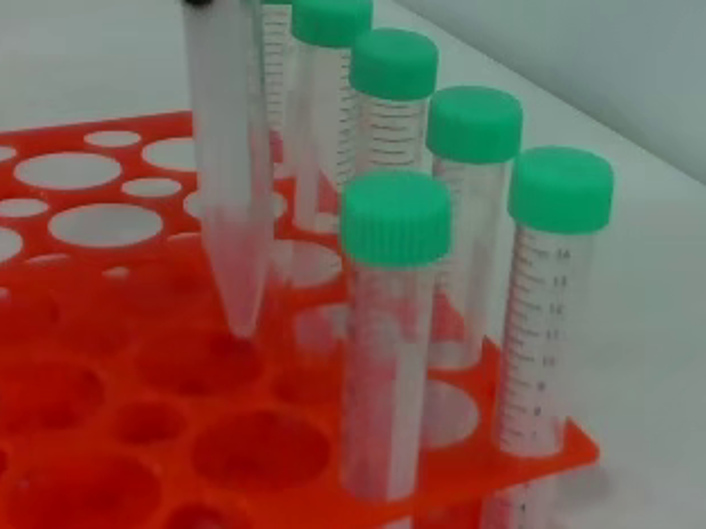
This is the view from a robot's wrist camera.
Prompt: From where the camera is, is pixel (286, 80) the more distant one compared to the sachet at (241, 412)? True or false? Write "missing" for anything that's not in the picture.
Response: missing

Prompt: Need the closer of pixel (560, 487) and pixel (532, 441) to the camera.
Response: Pixel (532, 441)

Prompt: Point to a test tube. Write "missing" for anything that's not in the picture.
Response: (227, 109)

